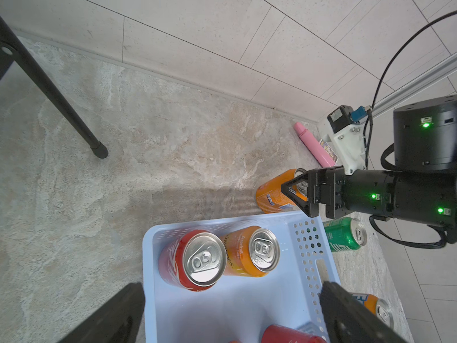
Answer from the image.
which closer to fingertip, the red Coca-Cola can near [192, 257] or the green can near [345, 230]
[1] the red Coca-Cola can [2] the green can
[1] the red Coca-Cola can
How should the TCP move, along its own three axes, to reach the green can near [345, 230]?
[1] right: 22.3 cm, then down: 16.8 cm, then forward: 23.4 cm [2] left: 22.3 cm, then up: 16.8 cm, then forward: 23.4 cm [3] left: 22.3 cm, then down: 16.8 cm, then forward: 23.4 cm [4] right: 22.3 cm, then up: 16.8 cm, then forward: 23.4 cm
[1] right: 22.3 cm, then down: 16.8 cm, then forward: 23.4 cm
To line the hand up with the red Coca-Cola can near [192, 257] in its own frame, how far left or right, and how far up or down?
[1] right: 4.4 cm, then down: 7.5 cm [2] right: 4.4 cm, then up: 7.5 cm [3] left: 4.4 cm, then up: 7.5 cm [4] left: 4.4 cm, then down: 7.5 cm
[4] left: 4.4 cm, then down: 7.5 cm
